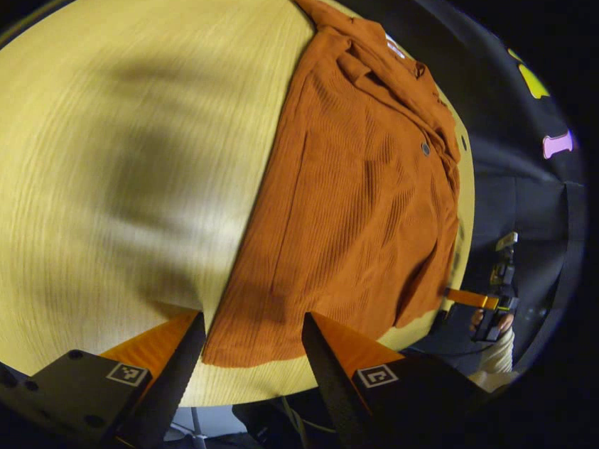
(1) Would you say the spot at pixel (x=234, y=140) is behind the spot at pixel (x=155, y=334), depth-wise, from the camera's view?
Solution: yes
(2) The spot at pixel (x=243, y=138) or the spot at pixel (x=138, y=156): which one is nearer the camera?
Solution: the spot at pixel (x=138, y=156)
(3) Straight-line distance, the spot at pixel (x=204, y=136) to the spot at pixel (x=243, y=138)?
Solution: 2.8 cm
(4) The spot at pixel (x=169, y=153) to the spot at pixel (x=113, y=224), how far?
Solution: 6.4 cm
